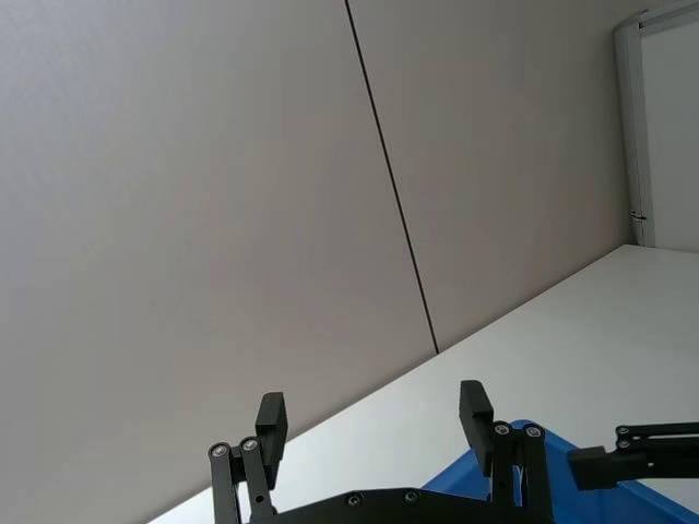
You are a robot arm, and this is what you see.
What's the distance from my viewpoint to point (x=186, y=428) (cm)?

The camera is 47.4 centimeters from point (x=186, y=428).

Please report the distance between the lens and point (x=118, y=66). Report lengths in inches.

I'd estimate 15.7 inches.

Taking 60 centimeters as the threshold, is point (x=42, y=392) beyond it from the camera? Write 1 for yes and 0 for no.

0

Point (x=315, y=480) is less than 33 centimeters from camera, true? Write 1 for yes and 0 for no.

0

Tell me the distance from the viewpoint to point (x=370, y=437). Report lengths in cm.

It's 50.1 centimeters away.

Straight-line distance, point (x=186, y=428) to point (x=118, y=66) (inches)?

Straight line: 14.9 inches.

